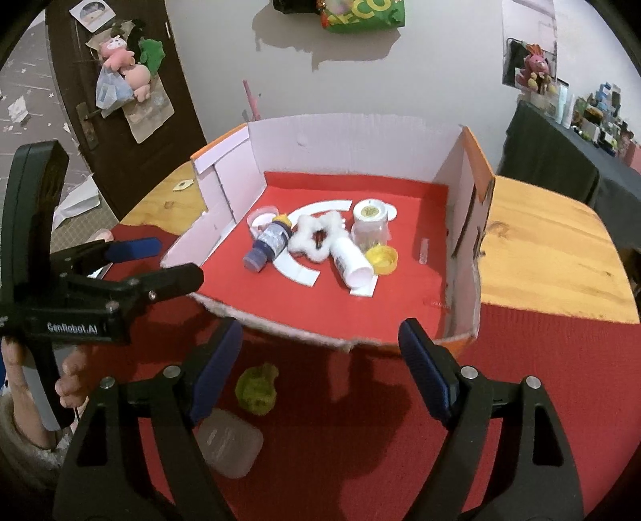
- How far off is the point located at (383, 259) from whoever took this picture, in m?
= 0.232
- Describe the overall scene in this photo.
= A hand-held gripper with dark jaws reaches over a wooden table partly covered in red. On the table is an open box holding small bottles, containers and other items. Behind it are a white wall, a dark door with plush toys hanging on it, and another table crowded with items.
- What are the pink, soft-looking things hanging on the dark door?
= They are plush toys.
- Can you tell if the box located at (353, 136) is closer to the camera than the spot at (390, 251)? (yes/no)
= no
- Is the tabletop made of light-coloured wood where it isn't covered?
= Yes, it is light wood.
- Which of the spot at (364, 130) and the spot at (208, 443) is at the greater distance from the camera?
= spot at (364, 130)
